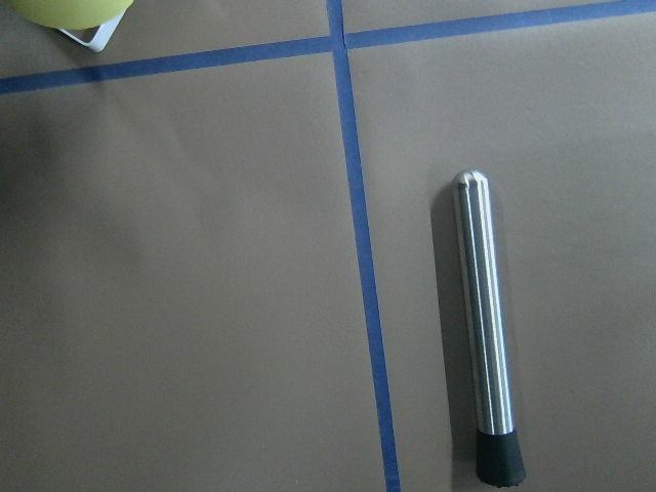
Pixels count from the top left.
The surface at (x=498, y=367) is 0.02m above the table.
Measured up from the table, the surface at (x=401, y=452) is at 0.00m.
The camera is 0.32m above the table.
